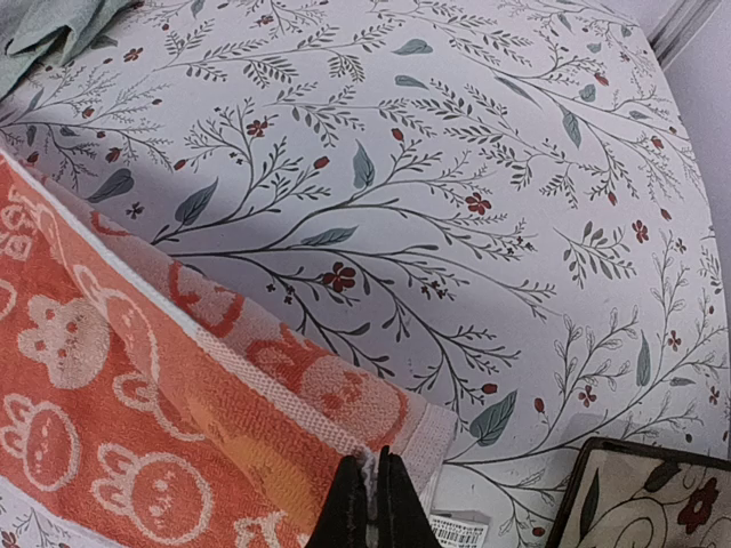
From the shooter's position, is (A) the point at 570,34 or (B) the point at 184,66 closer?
(B) the point at 184,66

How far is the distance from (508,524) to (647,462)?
8.6 centimetres

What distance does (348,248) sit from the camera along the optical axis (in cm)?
19.9

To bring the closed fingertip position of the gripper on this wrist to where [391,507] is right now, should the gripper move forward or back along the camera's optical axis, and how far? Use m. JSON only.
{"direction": "back", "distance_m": 0.025}

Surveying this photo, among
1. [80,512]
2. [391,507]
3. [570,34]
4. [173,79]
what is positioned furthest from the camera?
[570,34]

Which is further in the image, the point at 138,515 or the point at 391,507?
the point at 138,515

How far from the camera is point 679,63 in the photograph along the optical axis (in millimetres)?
312

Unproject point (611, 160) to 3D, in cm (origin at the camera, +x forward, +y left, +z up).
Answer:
(24.1, -18.0, 8.2)

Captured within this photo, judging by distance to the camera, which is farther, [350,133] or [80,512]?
[350,133]

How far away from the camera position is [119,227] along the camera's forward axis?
0.607 feet

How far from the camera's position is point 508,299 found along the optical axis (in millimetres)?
199

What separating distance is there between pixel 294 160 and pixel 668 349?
0.872 ft

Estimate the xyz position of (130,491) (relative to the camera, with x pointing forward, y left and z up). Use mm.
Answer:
(146, 117, -109)

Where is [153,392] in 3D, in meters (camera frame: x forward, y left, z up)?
(0.163, 0.104, -0.059)

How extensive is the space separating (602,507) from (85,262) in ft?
0.96

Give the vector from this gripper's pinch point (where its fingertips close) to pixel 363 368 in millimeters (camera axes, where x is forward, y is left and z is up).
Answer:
(88, 3, 6)

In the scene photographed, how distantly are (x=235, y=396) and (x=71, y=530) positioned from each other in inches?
6.02

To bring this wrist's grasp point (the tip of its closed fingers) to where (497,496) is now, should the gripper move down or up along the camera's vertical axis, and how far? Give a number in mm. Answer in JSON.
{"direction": "down", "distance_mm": 61}

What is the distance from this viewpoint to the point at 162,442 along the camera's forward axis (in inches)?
6.17

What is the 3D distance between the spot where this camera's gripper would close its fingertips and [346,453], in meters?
0.008

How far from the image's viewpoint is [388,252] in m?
0.20

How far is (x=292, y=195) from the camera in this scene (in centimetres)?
20.5

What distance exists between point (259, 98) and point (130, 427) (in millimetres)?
204

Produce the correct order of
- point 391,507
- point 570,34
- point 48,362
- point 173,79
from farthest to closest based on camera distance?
point 570,34 → point 173,79 → point 48,362 → point 391,507

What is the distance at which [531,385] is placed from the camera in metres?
0.18

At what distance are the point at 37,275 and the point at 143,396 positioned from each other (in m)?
0.10

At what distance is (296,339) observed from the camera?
174mm
